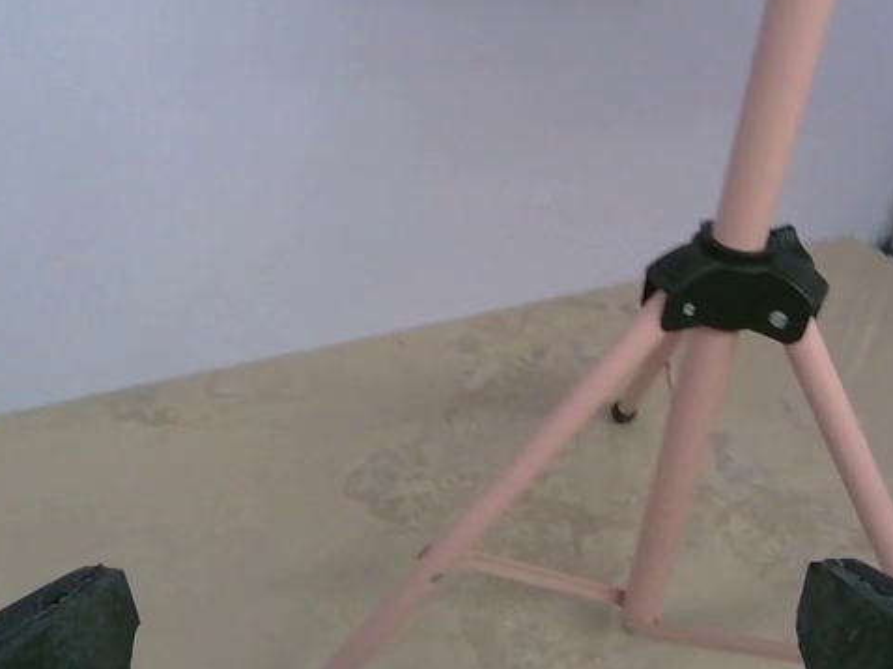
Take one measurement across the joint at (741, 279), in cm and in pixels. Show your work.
Physical size ~ 6.2 cm
Endpoints: (647, 269), (827, 289)
Size in the image = sqrt((827 - 647)**2 + (289 - 269)**2) = 181 px
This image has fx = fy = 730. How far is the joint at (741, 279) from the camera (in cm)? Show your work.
Distance = focal length * physical size / size in the image = 730 * 6.2 / 181 = 25.0 cm
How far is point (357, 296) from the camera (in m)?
0.64
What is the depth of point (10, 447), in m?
0.55
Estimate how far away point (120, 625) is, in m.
0.09
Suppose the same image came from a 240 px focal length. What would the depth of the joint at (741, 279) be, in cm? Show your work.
Distance = focal length * physical size / size in the image = 240 * 6.2 / 181 = 8.2 cm
